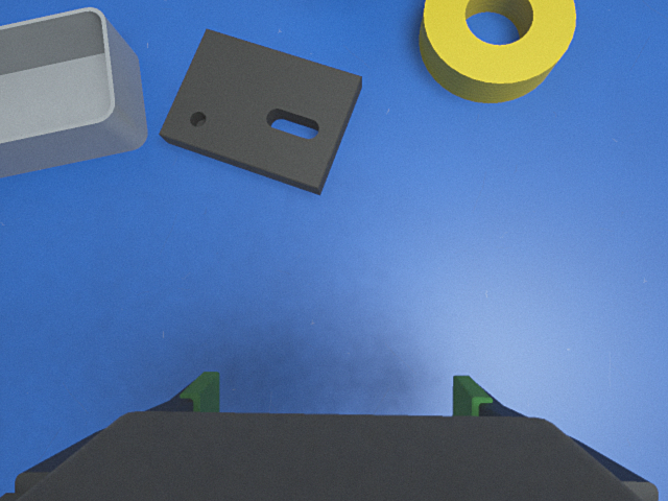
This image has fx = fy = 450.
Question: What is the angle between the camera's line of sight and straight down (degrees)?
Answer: 10

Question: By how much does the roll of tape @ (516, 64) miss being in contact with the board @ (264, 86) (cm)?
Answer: 3.5

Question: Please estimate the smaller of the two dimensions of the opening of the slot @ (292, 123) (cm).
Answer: 1.0

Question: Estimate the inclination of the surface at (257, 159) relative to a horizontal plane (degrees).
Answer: 0

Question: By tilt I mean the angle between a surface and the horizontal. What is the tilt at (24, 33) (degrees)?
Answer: 90

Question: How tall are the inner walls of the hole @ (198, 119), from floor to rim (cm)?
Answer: 0.9

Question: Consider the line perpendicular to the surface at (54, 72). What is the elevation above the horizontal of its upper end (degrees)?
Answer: 90

